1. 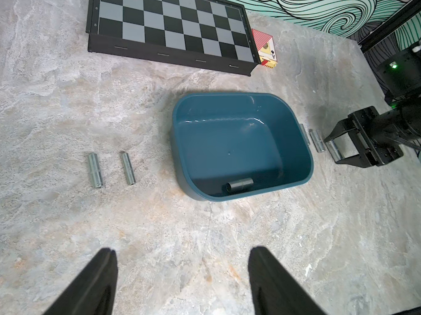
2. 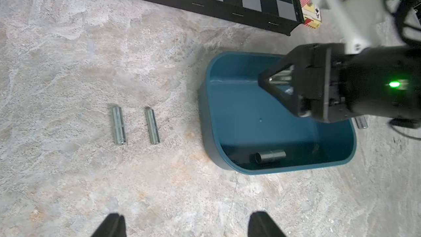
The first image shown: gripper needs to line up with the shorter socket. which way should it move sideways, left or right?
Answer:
Left.
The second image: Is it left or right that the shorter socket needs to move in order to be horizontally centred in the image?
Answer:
Right.
